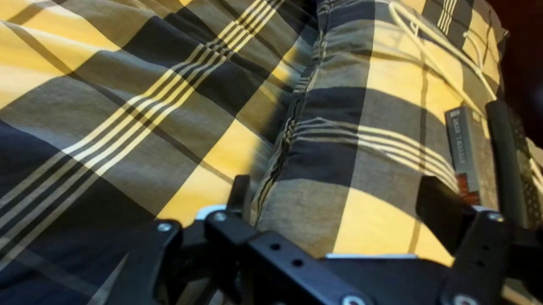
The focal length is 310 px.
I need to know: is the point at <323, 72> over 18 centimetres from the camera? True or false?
True.

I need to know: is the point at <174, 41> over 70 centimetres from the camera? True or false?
False.

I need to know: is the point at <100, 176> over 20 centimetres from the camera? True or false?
True.

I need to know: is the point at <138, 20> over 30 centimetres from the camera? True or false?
True.

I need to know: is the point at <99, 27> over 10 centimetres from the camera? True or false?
True.

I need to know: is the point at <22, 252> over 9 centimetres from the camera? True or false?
True.

